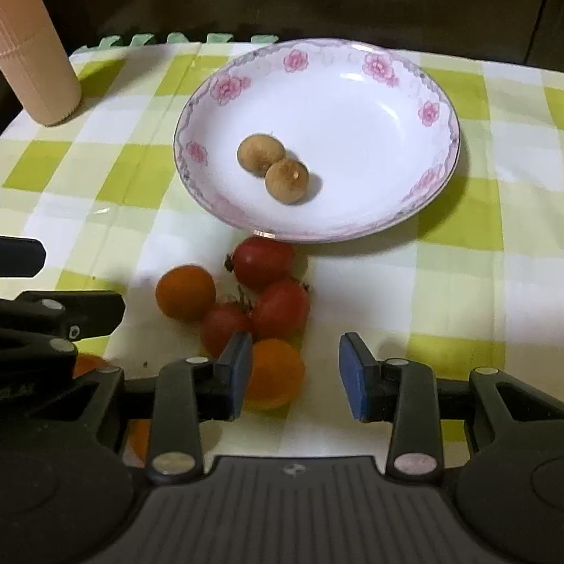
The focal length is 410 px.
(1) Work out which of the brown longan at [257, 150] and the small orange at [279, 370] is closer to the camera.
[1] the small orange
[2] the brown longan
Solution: 1
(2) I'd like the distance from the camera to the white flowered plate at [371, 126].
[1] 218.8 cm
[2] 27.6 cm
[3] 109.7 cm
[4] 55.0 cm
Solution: 2
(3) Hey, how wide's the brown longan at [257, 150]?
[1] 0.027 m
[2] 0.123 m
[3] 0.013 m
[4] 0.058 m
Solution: 1
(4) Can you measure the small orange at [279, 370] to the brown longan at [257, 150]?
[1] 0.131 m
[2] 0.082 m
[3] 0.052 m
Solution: 1
